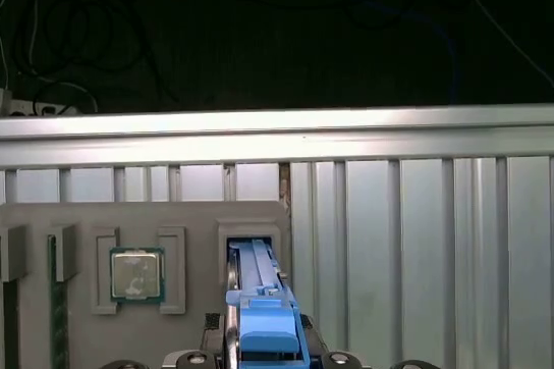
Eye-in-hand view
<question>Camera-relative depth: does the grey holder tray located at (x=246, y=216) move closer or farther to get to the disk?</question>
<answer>Closer.</answer>
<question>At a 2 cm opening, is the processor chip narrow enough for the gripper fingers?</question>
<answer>Nope.</answer>
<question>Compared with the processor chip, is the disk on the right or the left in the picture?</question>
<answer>Right.</answer>
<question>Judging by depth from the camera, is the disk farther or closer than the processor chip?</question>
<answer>Closer.</answer>
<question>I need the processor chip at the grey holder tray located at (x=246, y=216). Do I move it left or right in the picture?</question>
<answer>Right.</answer>
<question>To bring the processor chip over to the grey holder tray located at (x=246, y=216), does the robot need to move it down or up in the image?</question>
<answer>Up.</answer>
